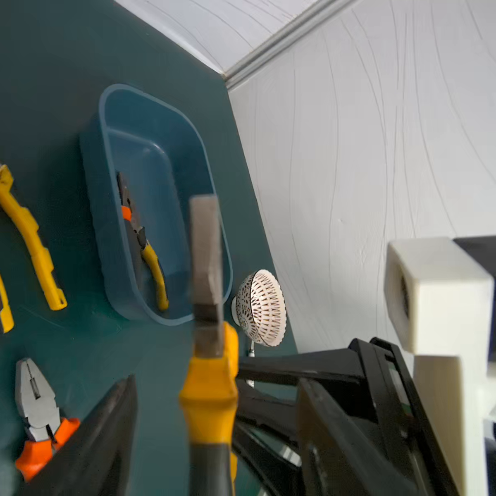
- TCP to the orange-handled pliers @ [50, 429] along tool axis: 7 cm
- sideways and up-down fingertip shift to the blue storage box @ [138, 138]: Left 11 cm, up 3 cm
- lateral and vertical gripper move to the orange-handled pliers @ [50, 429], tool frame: Left 13 cm, down 13 cm
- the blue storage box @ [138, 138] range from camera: 37 cm
